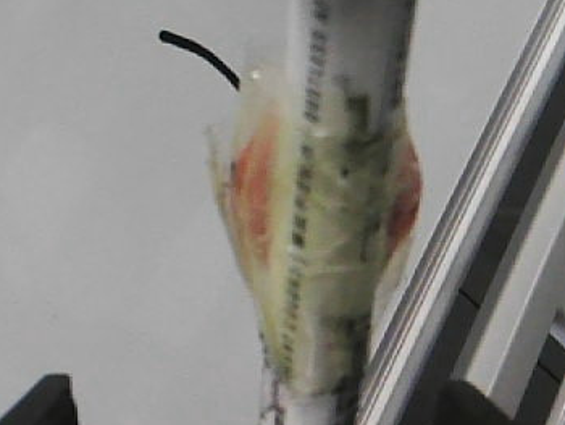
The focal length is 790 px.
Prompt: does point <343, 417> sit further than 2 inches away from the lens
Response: yes

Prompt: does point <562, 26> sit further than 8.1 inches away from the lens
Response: yes

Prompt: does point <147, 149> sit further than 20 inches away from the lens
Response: no

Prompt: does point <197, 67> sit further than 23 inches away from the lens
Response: no

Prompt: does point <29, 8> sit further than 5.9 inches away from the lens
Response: yes

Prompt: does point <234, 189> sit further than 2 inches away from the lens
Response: yes

